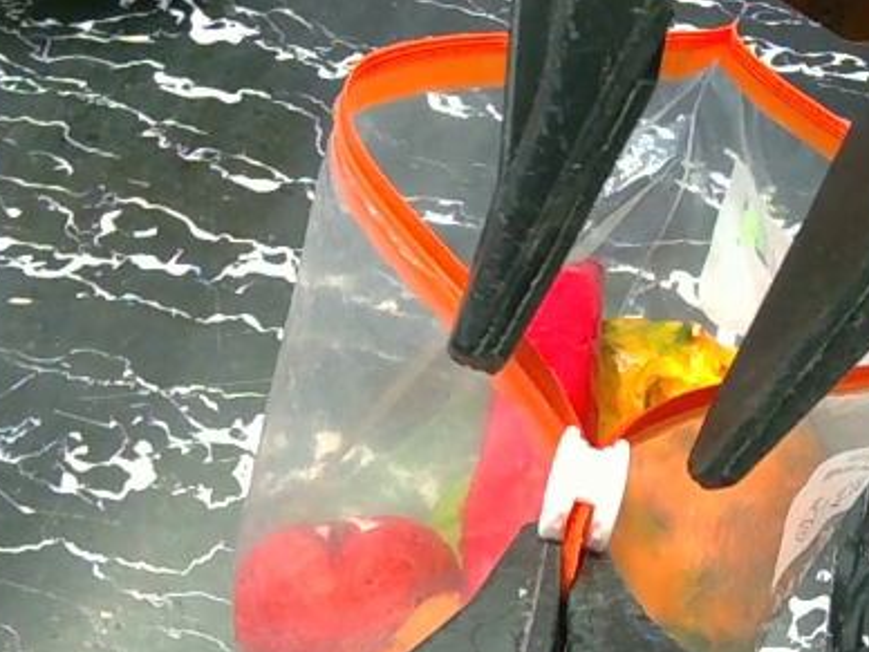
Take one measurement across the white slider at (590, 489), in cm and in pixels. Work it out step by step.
Actual span ~ 1.0 cm
Edge pixels: (547, 479), (623, 498)
Span in the image = sqrt((623 - 547)**2 + (498 - 479)**2) = 78 px
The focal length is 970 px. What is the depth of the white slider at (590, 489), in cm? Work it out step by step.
Depth = focal length * actual span / span in the image = 970 * 1.0 / 78 = 12.4 cm
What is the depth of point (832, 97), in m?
0.63
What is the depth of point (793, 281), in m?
0.15
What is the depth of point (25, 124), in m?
0.53
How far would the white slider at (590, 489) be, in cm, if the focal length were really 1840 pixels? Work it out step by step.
Depth = focal length * actual span / span in the image = 1840 * 1.0 / 78 = 23.6 cm
